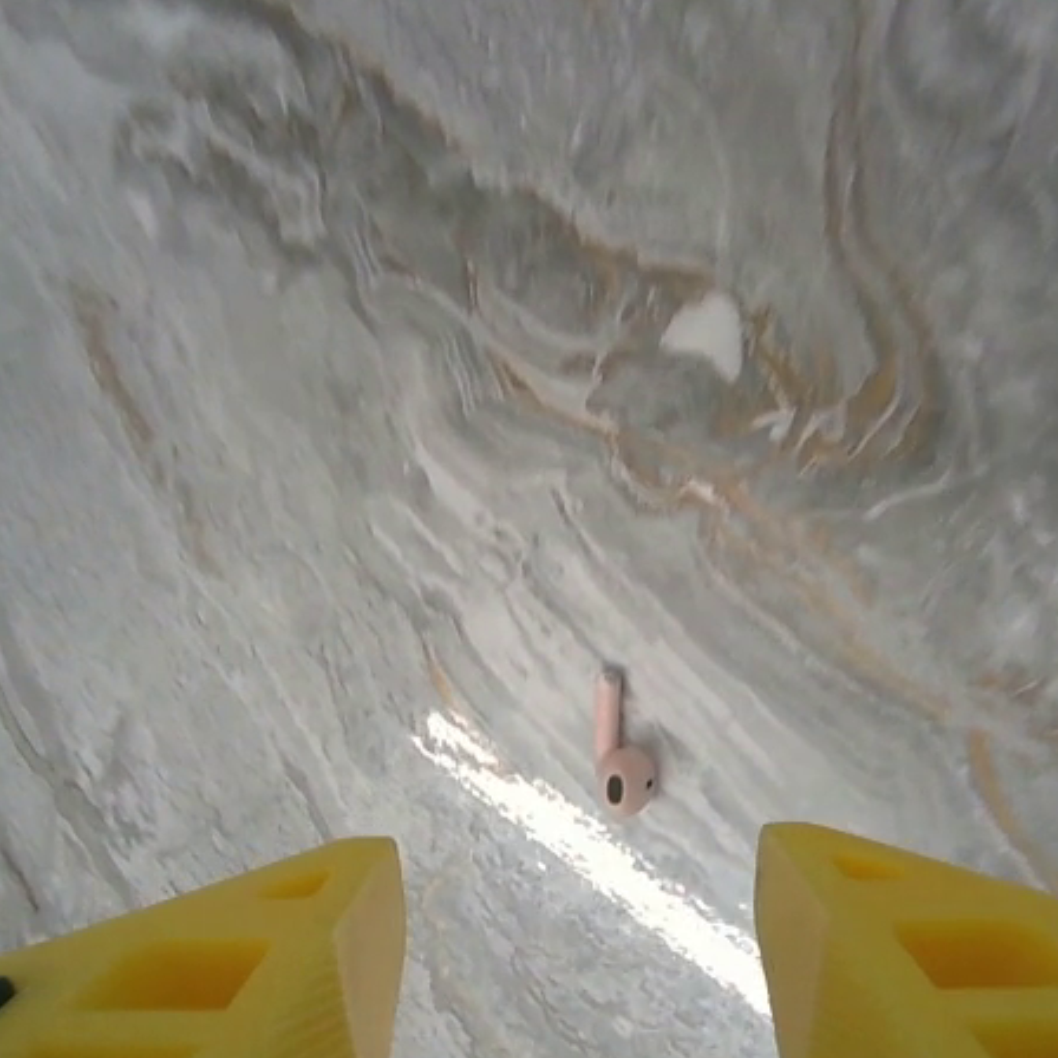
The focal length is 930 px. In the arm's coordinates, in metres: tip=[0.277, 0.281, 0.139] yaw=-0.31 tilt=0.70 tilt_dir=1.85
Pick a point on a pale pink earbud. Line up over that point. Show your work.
Pale pink earbud: at (624, 768)
Where the gripper would land: (811, 738)
Offset right in the image ≈ -0.040 m
Offset up in the image ≈ -0.007 m
Image right, in the arm's axes = (cos(yaw), sin(yaw)) = (cos(-0.31), sin(-0.31)) = (0.952, -0.305)
Image up, in the arm's axes = (-sin(yaw), cos(yaw)) = (0.305, 0.952)
Move = offset right * image right + offset up * image up = -0.040 * (0.952, -0.305) + (-0.007) * (0.305, 0.952) = (-0.040, 0.006) m
Goal = tip + move = (0.277, 0.281) + (-0.040, 0.006) = (0.237, 0.287) m
Distance to move = sqrt((-0.040)^2 + 0.006^2) = 0.040 m
Lined up already (within 0.02 m)? 0.040 >= 0.02, so no
